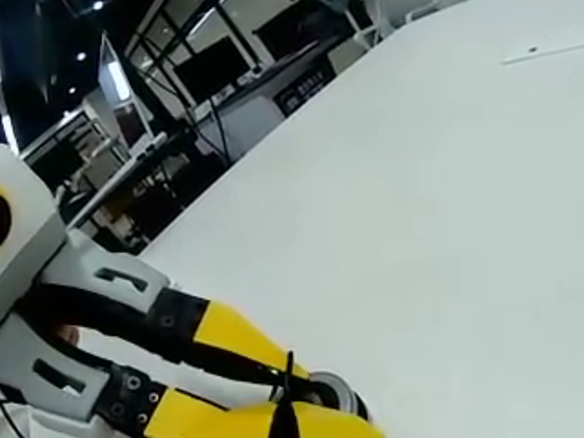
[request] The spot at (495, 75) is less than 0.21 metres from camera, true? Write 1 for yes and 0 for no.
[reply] 0
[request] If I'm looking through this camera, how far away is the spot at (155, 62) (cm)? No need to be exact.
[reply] 438 centimetres or so.
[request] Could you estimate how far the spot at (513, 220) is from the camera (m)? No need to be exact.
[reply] It's about 0.17 metres away.
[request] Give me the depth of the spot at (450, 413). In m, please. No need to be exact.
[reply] It's 0.12 metres away.
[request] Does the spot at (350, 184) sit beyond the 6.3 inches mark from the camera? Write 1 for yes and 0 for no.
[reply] 1
